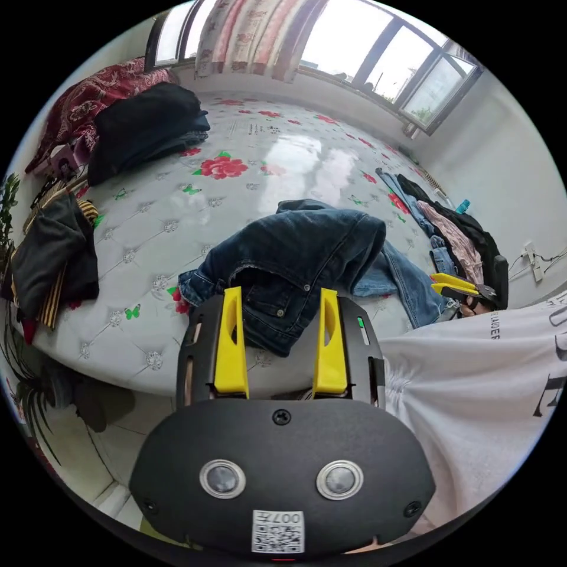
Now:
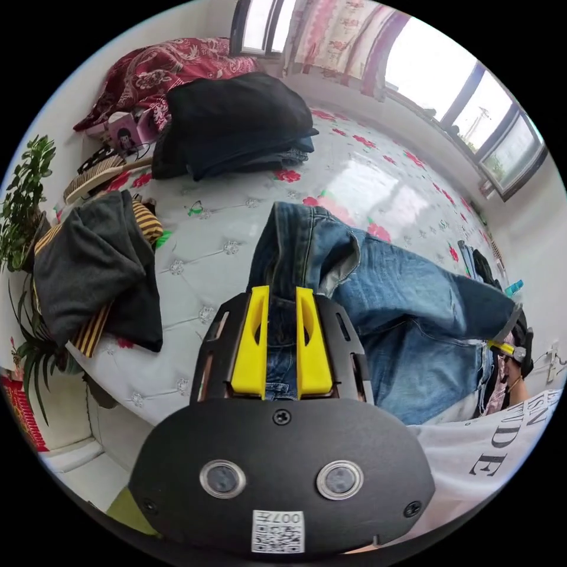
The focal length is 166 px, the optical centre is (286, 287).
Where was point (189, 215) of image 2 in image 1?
[116, 199]
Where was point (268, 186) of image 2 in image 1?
[174, 162]
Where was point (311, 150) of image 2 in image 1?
[208, 128]
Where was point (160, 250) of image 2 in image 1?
[97, 229]
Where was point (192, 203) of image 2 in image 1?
[118, 191]
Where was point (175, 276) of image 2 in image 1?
[107, 240]
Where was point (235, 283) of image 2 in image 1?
[148, 227]
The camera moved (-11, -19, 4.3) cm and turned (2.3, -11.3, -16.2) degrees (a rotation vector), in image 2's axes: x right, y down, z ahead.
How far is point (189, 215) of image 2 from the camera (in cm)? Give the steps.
In image 1: (116, 199)
Lens distortion: too large to triangulate
Depth ~ 33.3 cm
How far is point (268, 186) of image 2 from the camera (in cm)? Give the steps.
In image 1: (174, 162)
Lens distortion: too large to triangulate
Depth ~ 40.0 cm
